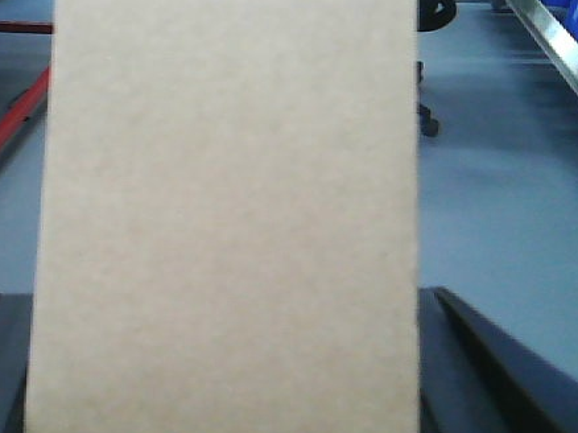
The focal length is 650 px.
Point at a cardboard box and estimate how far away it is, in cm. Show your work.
Location: (226, 124)
Endpoints: (44, 176), (416, 176)
Span in pixels = 416 - 44 = 372 px
Physical span: about 4.5 cm
Depth = focal length * physical span / span in pixels = 650 * 4.5 / 372 = 7.9 cm
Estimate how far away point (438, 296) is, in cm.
9.7
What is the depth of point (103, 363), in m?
0.077
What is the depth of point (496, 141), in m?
2.211
